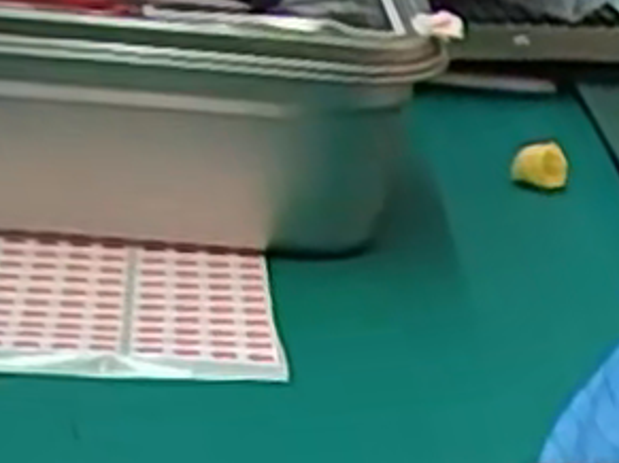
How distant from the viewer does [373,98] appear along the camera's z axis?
570 mm

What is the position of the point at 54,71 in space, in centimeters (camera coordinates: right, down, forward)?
(-8.7, -5.5, 54.1)

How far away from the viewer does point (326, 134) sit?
57.8 centimetres

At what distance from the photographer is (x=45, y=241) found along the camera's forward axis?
22.99 inches

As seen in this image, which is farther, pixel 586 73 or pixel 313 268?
pixel 586 73

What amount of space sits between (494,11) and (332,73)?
1.075 ft

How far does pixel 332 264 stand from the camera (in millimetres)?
595

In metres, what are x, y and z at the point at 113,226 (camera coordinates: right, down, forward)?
(-0.073, -0.002, 0.590)

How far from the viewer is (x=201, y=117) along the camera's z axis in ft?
1.852

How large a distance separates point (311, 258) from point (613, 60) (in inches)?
11.78

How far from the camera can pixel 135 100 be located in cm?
55.6

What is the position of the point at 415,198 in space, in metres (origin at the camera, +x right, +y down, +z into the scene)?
(0.043, -0.013, 0.632)

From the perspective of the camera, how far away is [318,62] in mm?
549

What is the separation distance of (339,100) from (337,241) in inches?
2.44

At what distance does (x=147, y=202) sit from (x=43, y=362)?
0.339 ft

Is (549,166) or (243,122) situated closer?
(243,122)

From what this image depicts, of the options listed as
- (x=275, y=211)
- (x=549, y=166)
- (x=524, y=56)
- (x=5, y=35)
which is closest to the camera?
(x=5, y=35)

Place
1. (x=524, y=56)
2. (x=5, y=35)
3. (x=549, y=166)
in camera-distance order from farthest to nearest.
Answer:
(x=524, y=56) > (x=549, y=166) > (x=5, y=35)

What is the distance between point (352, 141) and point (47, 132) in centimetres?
11.1

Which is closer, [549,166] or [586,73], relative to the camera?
[549,166]

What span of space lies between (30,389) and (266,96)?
5.51 inches

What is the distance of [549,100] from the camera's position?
0.833 m

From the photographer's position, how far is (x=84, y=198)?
58.1 centimetres
